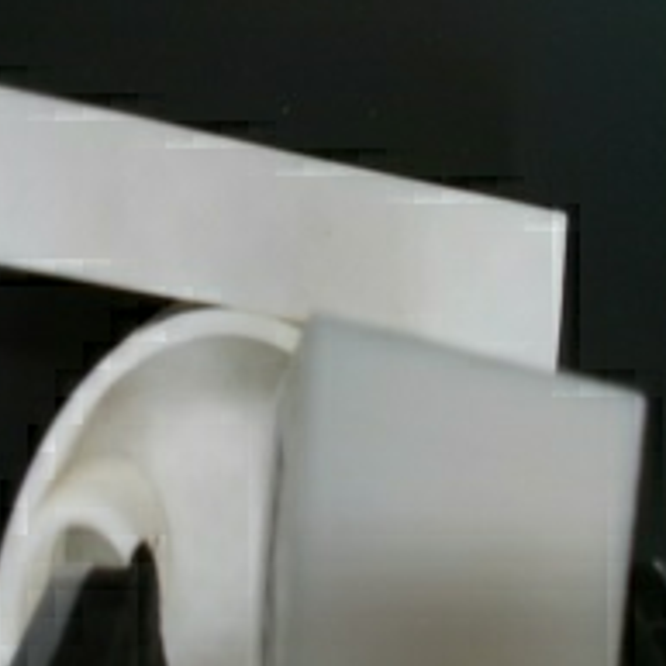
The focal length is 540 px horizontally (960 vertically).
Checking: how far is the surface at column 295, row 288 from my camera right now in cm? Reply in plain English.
11.9 centimeters, roughly.
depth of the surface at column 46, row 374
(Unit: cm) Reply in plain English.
14.5 centimeters from the camera.
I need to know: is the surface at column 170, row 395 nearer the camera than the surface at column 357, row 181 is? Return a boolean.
False
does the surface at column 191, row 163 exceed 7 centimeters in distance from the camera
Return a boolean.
True
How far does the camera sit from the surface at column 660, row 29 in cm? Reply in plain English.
The depth is 15.0 centimeters.
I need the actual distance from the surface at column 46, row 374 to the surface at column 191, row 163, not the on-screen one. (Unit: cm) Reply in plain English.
Around 6.1 centimeters.
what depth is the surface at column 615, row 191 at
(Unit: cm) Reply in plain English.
Close to 15.3 centimeters.
